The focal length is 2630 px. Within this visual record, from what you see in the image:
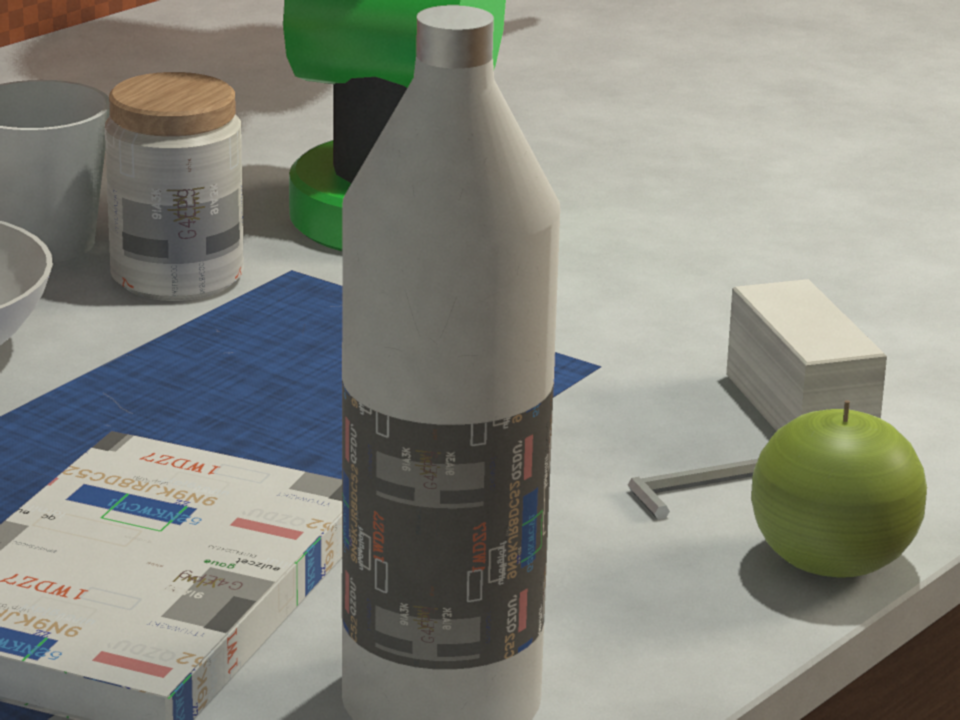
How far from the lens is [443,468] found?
1.061 meters

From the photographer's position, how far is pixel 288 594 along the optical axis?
121.1 centimetres

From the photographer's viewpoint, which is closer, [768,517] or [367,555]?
[367,555]

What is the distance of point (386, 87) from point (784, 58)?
47.9 cm

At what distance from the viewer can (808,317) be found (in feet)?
4.595

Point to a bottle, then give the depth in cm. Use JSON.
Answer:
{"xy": [447, 396], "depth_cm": 104.8}

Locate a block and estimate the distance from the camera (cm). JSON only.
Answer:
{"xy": [800, 353], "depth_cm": 135.9}

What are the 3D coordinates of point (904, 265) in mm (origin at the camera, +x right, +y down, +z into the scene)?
(260, -58, 1608)

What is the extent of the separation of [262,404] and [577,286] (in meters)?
0.243

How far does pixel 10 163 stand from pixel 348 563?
1.724 ft

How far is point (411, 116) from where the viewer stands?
102.9cm

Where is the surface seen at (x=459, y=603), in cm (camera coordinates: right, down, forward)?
(-0.9, 10.1, 108.9)

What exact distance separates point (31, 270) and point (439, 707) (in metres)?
0.479

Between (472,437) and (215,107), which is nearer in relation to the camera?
(472,437)

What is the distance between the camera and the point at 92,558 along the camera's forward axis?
3.974 feet

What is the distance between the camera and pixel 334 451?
1.365 meters

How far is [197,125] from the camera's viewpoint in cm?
149.0

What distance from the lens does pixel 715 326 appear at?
1.520 m

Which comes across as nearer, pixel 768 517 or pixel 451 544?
pixel 451 544
